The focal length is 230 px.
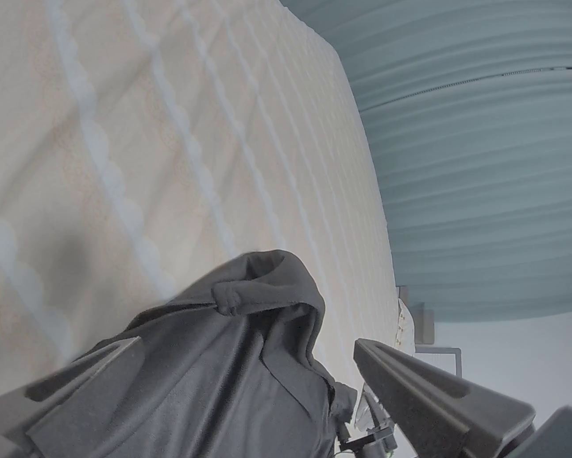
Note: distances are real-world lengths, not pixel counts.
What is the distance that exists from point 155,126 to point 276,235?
0.562 ft

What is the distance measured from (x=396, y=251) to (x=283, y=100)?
1.499 m

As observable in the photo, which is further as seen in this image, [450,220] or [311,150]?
[450,220]

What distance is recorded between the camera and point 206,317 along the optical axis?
0.534 ft

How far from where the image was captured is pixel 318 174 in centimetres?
41.3

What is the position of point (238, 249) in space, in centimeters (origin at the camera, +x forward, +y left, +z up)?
(21.0, 4.4, -1.9)

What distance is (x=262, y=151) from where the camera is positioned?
0.876ft

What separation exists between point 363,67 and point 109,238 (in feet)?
4.901

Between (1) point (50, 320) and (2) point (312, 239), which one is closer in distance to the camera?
(1) point (50, 320)

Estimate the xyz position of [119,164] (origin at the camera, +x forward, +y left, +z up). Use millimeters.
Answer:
(123, 107, 43)

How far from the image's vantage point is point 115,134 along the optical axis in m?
0.120

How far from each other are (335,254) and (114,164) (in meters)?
0.386

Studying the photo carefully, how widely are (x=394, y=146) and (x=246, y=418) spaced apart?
1454 mm

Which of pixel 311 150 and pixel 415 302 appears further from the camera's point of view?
pixel 415 302

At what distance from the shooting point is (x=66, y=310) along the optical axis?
86mm

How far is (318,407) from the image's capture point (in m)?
0.320

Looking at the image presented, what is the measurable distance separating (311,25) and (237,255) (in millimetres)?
1573

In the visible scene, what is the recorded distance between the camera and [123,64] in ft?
0.403

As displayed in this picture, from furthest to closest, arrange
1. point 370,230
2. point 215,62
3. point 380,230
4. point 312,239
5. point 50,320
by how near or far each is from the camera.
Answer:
1. point 380,230
2. point 370,230
3. point 312,239
4. point 215,62
5. point 50,320

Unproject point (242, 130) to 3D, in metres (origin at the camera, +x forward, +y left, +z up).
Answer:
(0.240, 0.045, 0.110)

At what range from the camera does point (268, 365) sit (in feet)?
0.738

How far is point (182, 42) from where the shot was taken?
174 millimetres

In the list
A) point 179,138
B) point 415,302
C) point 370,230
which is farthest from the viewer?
point 415,302
